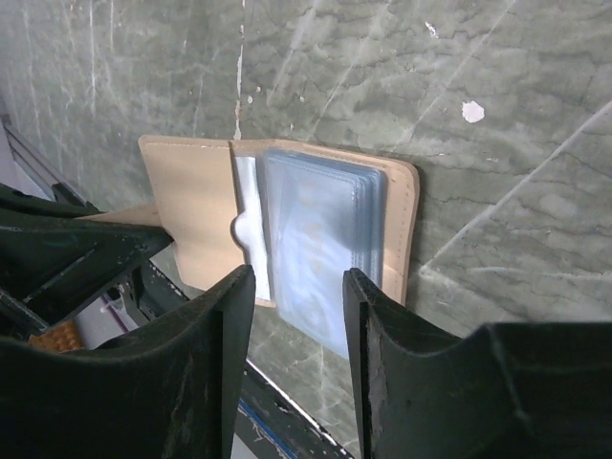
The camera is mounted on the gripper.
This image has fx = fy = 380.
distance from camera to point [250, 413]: 31.9 cm
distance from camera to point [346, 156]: 15.9 cm
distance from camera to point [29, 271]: 19.7 cm
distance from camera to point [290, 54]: 16.4 cm
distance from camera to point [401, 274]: 15.8 cm
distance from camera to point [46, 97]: 40.0 cm
